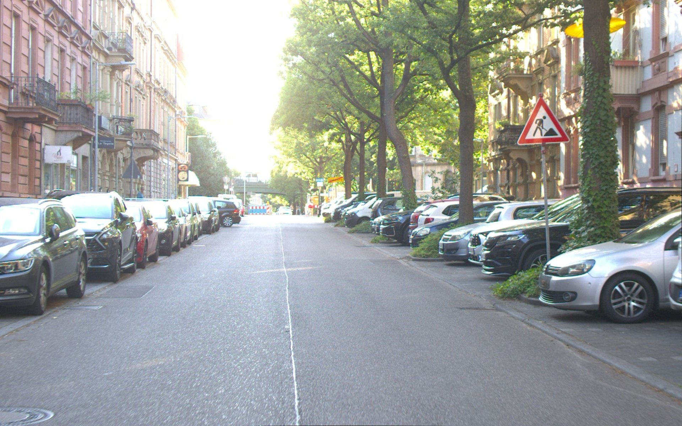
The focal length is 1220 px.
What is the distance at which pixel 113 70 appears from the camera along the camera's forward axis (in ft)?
190

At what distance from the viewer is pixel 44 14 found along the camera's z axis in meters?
41.2

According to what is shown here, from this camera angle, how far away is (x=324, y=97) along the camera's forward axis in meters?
63.7

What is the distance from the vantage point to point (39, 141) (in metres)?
40.6

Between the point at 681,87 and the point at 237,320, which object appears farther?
the point at 681,87

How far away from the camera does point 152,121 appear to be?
236 ft

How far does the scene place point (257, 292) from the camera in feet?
62.2

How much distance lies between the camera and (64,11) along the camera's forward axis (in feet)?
145

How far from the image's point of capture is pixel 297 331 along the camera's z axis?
1335cm

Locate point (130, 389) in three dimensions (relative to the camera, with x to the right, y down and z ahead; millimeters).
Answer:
(-1605, 1385, 9364)

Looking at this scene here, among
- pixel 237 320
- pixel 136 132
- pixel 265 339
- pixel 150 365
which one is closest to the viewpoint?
pixel 150 365

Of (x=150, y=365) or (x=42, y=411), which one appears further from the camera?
(x=150, y=365)

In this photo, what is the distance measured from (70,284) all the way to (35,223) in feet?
3.17

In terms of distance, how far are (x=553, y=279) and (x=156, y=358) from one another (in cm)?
597

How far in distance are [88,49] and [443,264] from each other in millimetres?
26796

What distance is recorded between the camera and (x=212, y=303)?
16998 mm

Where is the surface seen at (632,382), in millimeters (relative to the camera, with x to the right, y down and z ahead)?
(2524, 1488, 10455)

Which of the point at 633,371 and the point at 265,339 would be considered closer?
the point at 633,371

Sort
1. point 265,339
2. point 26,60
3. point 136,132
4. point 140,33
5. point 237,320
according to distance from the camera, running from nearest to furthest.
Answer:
point 265,339 → point 237,320 → point 26,60 → point 136,132 → point 140,33

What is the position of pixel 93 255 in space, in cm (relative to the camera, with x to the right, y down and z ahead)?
(-370, 70, 1833)

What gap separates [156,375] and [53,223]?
6.60 meters

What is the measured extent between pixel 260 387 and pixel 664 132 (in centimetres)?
3052

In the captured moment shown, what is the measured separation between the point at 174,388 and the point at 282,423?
1.69 metres
